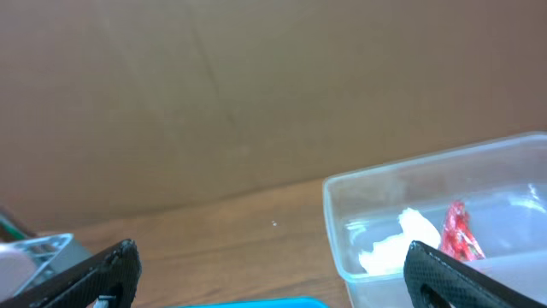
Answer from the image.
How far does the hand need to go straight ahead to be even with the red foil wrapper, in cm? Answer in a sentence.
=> For the fingertips to be even with the red foil wrapper, the arm must advance 20.6 cm.
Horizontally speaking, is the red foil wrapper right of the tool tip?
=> yes
